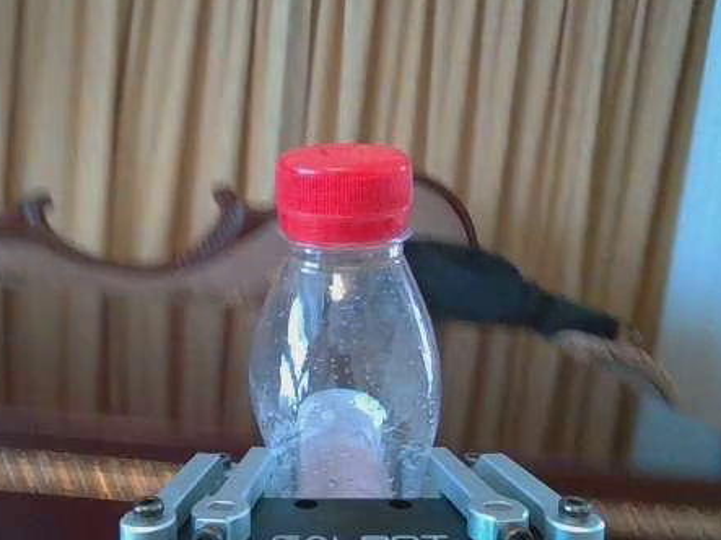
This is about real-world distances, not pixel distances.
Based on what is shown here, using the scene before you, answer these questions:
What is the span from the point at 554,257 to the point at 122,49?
73.17 inches

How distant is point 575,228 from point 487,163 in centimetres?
43.3

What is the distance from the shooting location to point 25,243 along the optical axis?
184.1 centimetres

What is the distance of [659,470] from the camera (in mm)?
414

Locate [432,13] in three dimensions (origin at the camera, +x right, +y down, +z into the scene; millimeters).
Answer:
(268, -979, 2503)

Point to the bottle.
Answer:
[345,344]

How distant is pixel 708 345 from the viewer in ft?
6.62

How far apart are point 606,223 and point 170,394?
2536mm

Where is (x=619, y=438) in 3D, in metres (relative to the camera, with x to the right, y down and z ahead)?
(0.184, 0.121, 0.467)

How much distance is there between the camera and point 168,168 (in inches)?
94.79

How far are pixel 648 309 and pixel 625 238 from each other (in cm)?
31.1

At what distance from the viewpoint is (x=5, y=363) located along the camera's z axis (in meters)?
0.45

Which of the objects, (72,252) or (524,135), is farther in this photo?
(524,135)

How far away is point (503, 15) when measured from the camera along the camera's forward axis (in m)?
2.53

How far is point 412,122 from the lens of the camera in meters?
2.54

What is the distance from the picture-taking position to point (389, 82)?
251.4cm

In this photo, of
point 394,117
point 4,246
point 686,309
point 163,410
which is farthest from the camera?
point 394,117

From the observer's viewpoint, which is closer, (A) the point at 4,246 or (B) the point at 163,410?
(B) the point at 163,410
